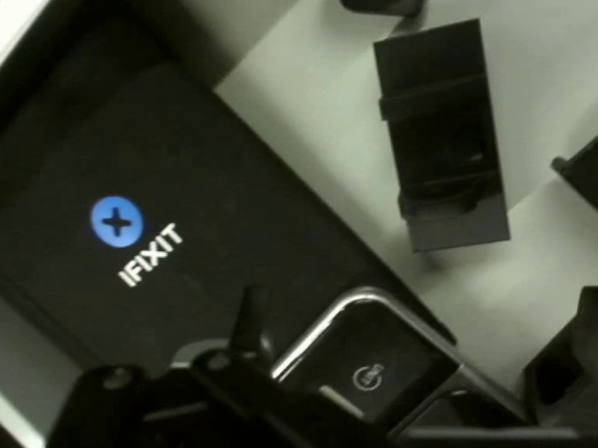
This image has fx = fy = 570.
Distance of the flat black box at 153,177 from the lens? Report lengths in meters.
0.220 meters
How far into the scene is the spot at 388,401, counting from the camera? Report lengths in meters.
0.222 meters
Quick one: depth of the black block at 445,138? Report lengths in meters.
0.191 meters
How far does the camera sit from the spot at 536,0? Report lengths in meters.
0.200 meters
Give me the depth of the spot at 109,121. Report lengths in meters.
0.216 meters
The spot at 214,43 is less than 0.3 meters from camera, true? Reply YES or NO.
YES
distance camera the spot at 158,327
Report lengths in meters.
0.239 meters
